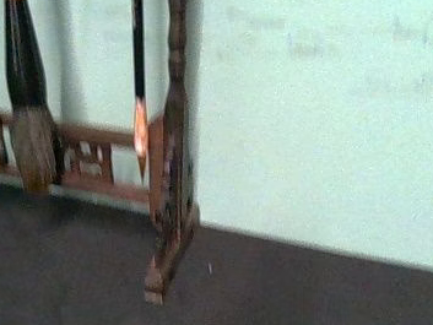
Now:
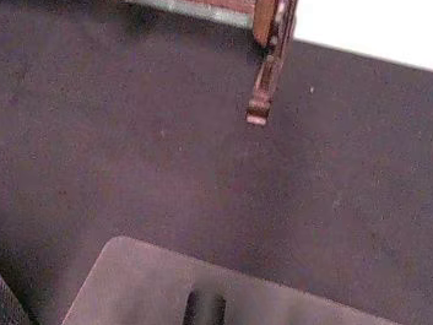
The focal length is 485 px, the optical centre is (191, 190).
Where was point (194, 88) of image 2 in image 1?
[101, 269]
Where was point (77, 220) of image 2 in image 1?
out of view
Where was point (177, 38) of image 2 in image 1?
[94, 225]
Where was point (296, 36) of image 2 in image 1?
[200, 221]
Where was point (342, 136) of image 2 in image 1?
[232, 310]
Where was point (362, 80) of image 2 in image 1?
[256, 258]
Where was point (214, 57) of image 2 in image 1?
[124, 240]
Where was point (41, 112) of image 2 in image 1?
out of view
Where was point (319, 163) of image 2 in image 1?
out of view
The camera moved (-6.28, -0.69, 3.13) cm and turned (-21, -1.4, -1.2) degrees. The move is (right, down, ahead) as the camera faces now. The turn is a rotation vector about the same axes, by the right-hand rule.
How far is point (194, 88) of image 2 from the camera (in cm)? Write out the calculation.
Match in image 1: (101, 269)
Lens distortion: small
Corrected for the turn = (101, 269) rotated by (21, 1.4, 1.2) degrees = (113, 87)
Parallax in x = 113 − 194 = -81 px
Pixels from centre = 113 − 191 = -78 px
Depth = (focal length × move right − pixels from centre × move ahead) ÷ parallax = (485 × (-6.28) − (-78) × 3.13) ÷ (-81) = (-3045.8 − (-244.14)) ÷ (-81) = -2801.66 ÷ (-81) = 34.6 cm
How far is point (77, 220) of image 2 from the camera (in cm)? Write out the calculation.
Match in image 1: out of view, so can't triangulate
Depth ≈ 27.9 cm
